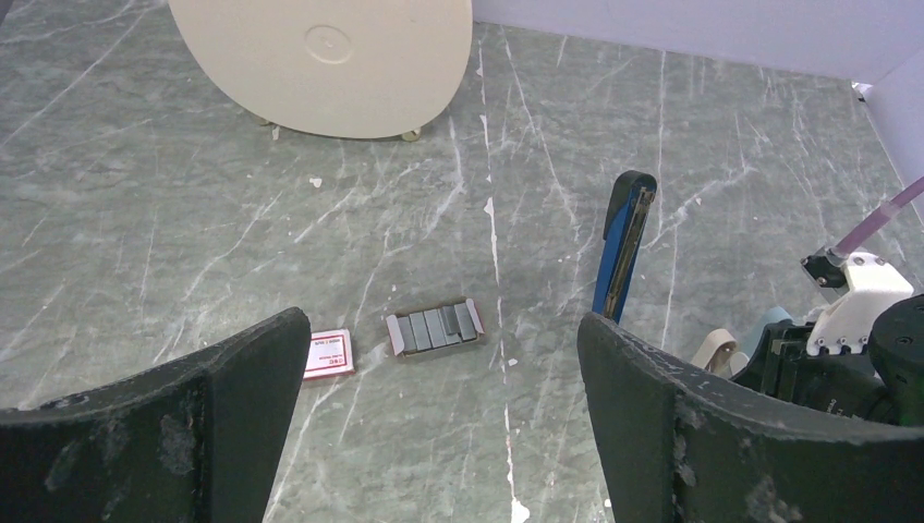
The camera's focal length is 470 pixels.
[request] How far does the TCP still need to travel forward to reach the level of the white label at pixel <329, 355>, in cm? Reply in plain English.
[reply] The approach depth from the fingertips to the white label at pixel <329, 355> is about 10.5 cm.
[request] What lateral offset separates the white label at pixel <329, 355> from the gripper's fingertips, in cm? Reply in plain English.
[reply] For the fingers to line up with the white label at pixel <329, 355>, the hand should shift 10.3 cm left.
